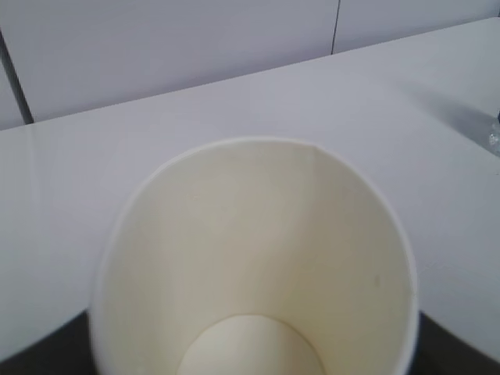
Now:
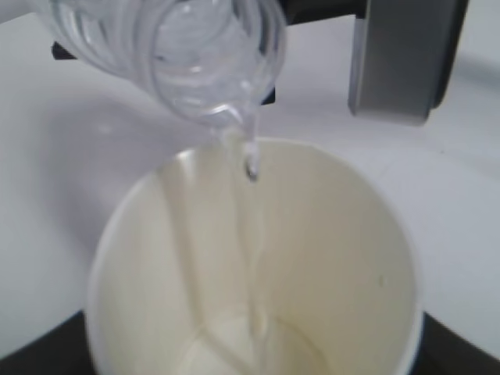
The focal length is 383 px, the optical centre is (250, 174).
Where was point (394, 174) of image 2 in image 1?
out of view
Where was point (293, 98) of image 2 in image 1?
out of view
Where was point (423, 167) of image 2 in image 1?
out of view
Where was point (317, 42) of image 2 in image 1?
out of view
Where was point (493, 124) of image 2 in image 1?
out of view
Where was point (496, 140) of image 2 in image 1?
out of view
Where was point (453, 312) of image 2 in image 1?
out of view
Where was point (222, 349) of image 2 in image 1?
out of view
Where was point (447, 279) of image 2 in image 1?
out of view
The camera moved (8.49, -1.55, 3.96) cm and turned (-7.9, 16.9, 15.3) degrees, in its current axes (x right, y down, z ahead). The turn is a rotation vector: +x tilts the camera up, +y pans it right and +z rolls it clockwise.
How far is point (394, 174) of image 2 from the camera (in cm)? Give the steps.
In image 1: out of view, so can't triangulate
Depth by eye ≈ 25.0 cm
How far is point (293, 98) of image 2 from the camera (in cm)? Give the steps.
In image 1: out of view, so can't triangulate
Depth by eye ≈ 30.4 cm
